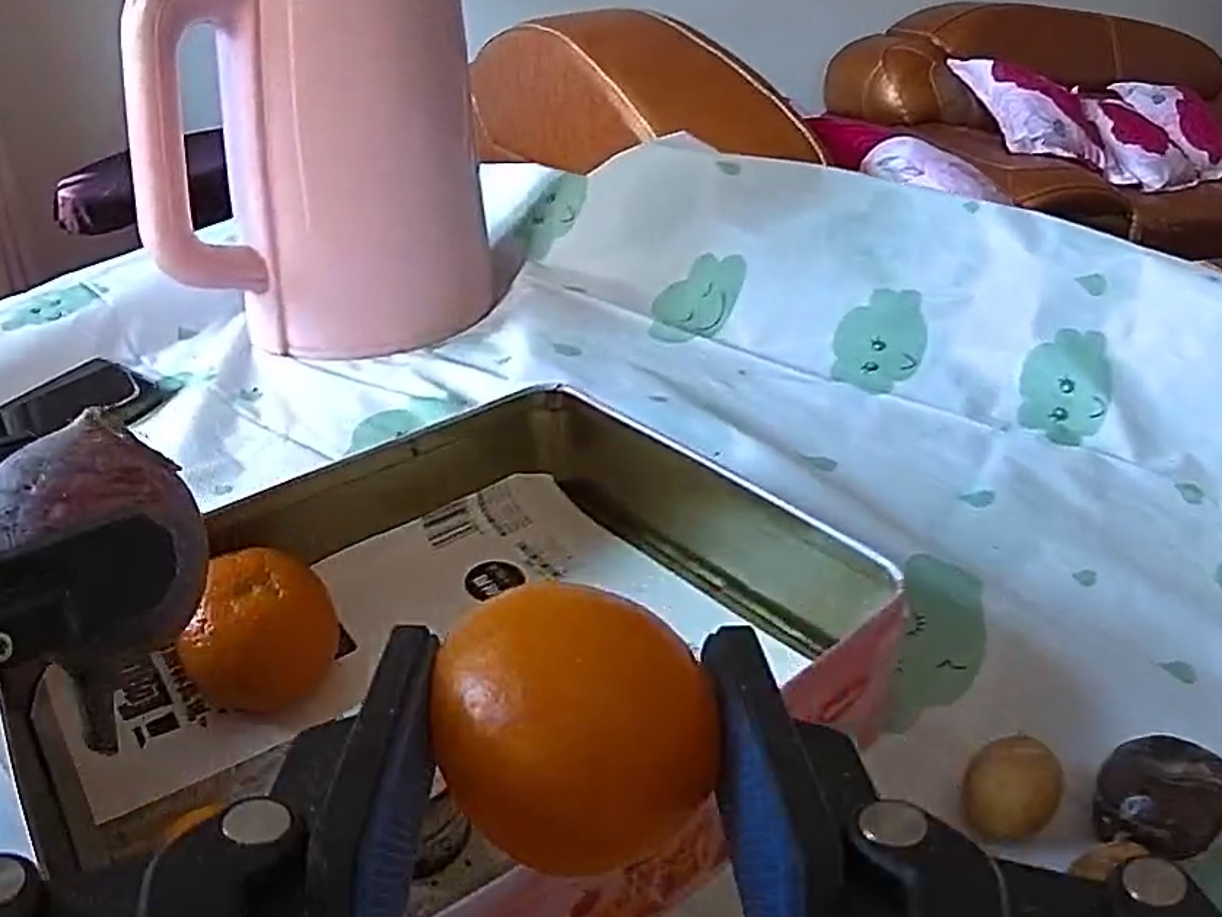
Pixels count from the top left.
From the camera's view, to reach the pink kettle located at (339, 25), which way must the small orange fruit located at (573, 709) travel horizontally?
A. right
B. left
B.
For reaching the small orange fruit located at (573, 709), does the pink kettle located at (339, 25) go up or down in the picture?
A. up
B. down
B.
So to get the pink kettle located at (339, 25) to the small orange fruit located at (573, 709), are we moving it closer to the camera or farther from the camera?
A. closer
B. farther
A.
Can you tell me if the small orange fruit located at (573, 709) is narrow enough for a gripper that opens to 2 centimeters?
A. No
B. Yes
A.
